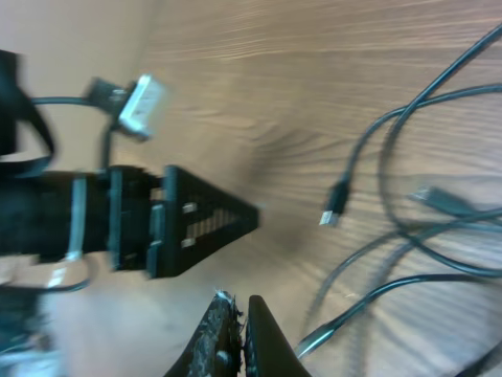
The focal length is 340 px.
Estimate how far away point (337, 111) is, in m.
0.335
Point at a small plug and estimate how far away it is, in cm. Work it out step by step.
Location: (338, 197)
Opposite edges: (329, 225), (343, 180)
Size in the image = √((343 − 329)² + (225 − 180)²) = 47 px
True size ≈ 4.3 cm
Depth = focal length × true size ÷ size in the image = 340 × 4.3 ÷ 47 = 31.1 cm
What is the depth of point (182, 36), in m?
0.640
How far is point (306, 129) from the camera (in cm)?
35.6
